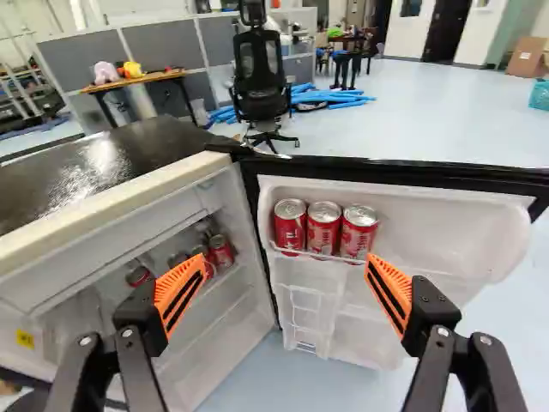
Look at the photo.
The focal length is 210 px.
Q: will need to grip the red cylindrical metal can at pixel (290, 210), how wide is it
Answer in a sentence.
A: My estimate is 0.052 m.
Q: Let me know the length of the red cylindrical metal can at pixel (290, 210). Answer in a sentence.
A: That's around 0.089 m.
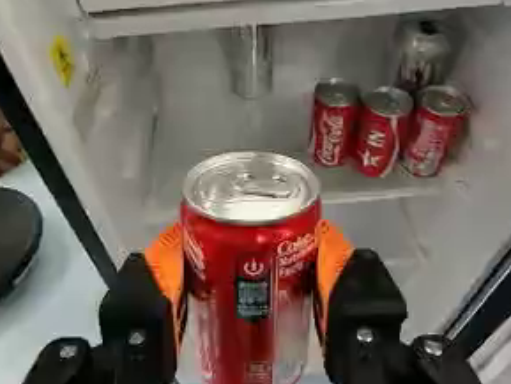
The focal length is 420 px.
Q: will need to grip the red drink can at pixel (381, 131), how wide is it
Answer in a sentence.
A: My estimate is 0.052 m.
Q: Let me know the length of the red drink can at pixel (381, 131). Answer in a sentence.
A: That's around 0.106 m.
